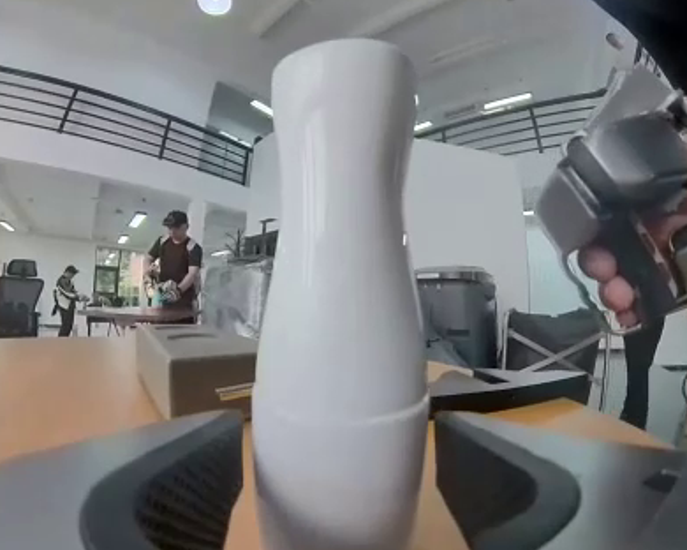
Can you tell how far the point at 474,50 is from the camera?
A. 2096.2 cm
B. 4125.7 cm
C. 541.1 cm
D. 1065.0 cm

C. 541.1 cm

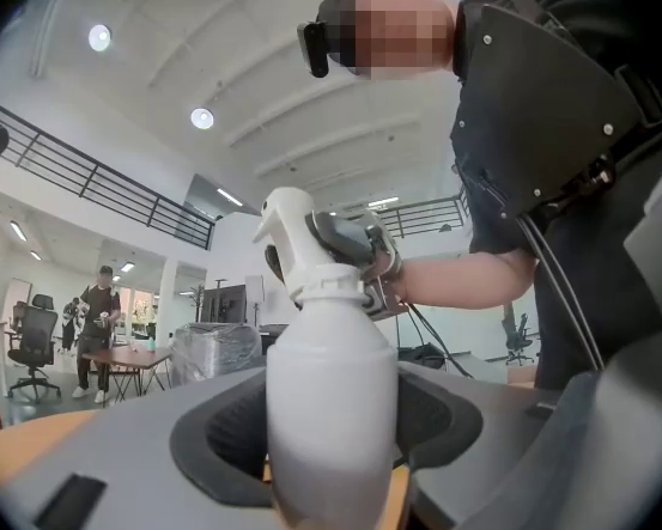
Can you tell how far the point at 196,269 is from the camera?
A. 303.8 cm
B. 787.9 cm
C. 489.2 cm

C. 489.2 cm

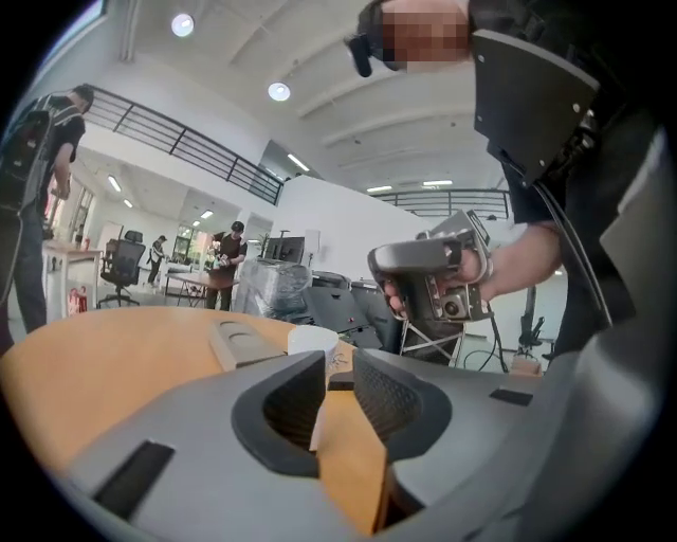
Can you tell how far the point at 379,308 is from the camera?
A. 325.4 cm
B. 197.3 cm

B. 197.3 cm

